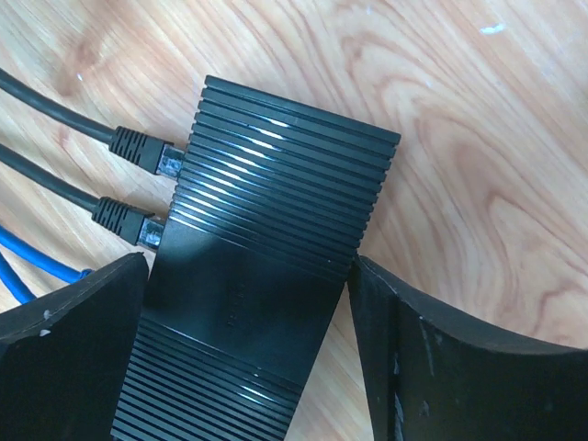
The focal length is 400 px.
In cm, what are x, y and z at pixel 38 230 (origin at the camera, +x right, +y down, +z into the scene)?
(-11.8, 0.4, 17.1)

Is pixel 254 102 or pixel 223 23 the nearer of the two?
pixel 254 102

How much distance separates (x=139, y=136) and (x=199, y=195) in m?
0.036

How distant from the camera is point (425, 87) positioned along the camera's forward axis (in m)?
0.145

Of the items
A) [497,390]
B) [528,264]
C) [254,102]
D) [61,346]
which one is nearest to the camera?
[497,390]

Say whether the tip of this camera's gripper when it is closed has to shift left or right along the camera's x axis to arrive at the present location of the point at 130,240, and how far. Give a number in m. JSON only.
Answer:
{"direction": "left", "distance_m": 0.044}

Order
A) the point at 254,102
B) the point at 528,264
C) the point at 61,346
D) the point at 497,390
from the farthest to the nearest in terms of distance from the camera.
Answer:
1. the point at 528,264
2. the point at 254,102
3. the point at 61,346
4. the point at 497,390

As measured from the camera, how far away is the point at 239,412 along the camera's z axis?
5.47 inches

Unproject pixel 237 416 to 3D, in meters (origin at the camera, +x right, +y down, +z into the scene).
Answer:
(-0.020, 0.070, 0.139)

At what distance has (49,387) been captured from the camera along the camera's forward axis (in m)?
0.078

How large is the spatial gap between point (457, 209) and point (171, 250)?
4.08 inches

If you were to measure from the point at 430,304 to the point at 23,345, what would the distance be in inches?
3.47

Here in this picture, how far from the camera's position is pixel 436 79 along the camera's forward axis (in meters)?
0.144

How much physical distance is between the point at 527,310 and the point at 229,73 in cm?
14.2

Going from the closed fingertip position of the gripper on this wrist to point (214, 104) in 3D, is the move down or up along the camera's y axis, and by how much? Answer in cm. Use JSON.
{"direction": "up", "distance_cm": 5.6}

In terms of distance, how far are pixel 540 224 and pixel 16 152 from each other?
0.216 m

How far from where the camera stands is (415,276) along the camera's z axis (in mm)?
153

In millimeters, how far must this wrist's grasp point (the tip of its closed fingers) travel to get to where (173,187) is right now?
46

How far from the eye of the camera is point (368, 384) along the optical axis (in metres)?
0.124

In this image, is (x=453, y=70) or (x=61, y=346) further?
(x=453, y=70)

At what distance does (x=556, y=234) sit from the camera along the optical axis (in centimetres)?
14.5

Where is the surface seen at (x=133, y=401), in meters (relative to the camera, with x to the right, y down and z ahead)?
(-0.060, 0.067, 0.141)

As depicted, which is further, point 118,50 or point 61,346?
point 118,50

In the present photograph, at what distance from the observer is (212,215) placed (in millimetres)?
132

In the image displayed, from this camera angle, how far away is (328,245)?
12.9 centimetres

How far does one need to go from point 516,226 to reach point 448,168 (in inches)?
1.23

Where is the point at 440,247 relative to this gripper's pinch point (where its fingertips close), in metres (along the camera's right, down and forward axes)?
(0.073, -0.007, 0.002)
